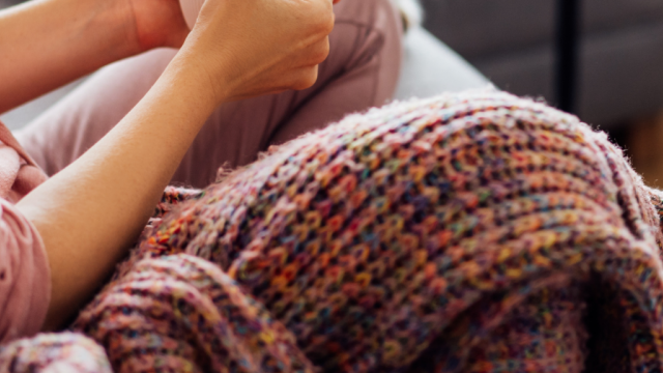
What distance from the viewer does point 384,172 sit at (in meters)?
0.44

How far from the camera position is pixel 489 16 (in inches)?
66.0

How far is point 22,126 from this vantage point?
0.99 metres

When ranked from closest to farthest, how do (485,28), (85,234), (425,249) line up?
(425,249) → (85,234) → (485,28)

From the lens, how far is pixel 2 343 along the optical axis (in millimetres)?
466

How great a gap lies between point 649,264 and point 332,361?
160 mm

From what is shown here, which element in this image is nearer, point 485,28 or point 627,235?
point 627,235

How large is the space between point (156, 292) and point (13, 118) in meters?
0.63

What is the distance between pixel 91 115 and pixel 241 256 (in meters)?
0.41

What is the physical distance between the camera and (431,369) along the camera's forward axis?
447mm

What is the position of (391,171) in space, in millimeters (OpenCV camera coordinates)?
(28, -7, 442)

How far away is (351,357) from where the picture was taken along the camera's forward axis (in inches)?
17.5

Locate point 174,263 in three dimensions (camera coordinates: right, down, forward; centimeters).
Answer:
(-8, 4, 46)

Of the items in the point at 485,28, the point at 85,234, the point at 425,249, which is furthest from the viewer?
the point at 485,28

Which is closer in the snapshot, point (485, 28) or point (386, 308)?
point (386, 308)

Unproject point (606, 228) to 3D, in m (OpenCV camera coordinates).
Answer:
(0.13, 0.02, 0.43)

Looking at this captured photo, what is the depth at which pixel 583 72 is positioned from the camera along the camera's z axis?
1.75 metres

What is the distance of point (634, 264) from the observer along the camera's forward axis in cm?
45

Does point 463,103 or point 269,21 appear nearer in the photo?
point 463,103

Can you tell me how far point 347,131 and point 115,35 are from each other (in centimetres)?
35

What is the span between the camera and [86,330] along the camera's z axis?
466 mm

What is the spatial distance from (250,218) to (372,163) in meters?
0.07

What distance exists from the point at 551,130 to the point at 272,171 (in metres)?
0.14
